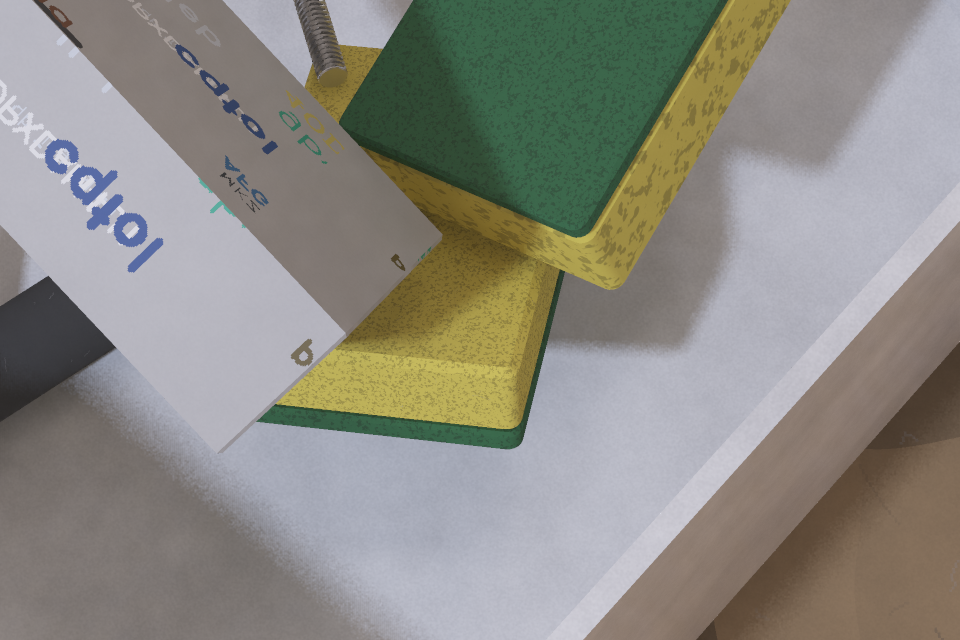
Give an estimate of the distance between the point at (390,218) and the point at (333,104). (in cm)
approx. 9.8 cm

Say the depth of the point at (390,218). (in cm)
approx. 84.0 cm

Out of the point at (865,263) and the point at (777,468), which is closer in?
the point at (777,468)

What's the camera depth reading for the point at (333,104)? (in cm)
approx. 93.2 cm

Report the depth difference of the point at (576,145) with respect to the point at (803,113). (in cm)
approx. -15.1 cm

